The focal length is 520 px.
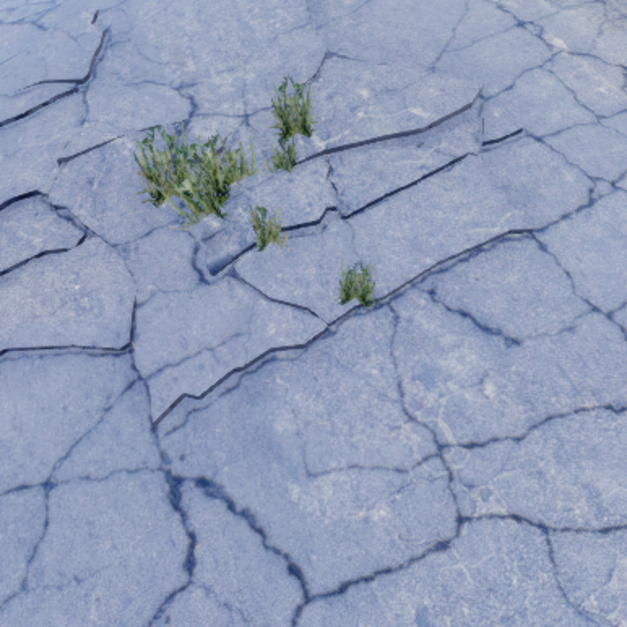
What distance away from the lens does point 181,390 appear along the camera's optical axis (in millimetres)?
2602

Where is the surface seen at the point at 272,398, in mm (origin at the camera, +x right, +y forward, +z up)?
(-216, 2658, -428)

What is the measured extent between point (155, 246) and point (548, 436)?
7.94ft

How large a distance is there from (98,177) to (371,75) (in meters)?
2.13

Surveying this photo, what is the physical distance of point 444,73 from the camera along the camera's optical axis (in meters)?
3.85

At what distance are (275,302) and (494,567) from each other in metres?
1.64

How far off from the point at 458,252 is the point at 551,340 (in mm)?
674

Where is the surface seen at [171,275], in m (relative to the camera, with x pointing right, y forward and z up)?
(-0.86, 3.08, 0.23)

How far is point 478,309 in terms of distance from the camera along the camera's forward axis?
2834mm

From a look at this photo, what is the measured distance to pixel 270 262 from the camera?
3.04m

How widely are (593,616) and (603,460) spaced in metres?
0.63

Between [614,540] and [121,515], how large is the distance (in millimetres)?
2148

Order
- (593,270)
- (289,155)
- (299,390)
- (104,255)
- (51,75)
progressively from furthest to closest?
1. (51,75)
2. (289,155)
3. (104,255)
4. (593,270)
5. (299,390)

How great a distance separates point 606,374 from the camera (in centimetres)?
261

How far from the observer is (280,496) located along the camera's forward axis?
2.42 m

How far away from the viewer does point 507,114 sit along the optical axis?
11.6 feet

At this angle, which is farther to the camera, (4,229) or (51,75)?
(51,75)

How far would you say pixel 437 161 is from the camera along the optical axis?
335 centimetres

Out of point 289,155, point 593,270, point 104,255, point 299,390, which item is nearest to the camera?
point 299,390

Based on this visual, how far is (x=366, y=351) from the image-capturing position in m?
2.76

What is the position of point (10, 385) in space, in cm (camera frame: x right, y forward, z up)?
(-166, 280, -39)

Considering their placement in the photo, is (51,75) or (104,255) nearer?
(104,255)
